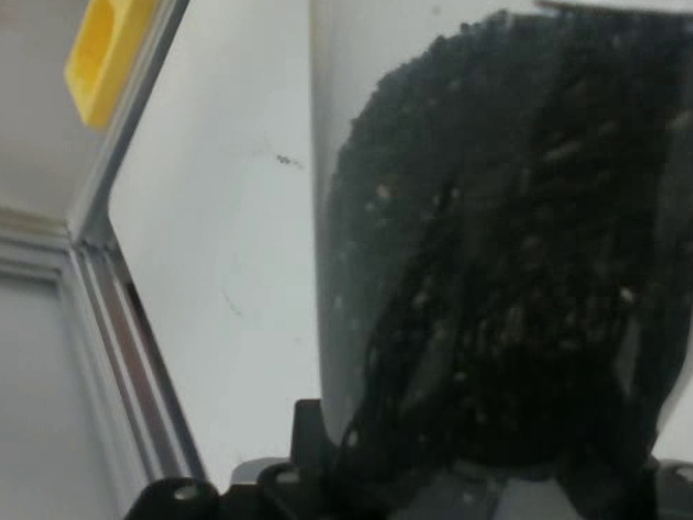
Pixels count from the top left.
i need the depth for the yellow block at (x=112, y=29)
The yellow block at (x=112, y=29) sits about 95.6 centimetres away.
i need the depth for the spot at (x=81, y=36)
The spot at (x=81, y=36) sits about 101.2 centimetres away.
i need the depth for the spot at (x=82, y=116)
The spot at (x=82, y=116) sits about 98.1 centimetres away.
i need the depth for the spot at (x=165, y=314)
The spot at (x=165, y=314) sits about 70.9 centimetres away.
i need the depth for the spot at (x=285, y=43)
The spot at (x=285, y=43) sits about 62.5 centimetres away.
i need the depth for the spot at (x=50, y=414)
The spot at (x=50, y=414) sits about 82.6 centimetres away.
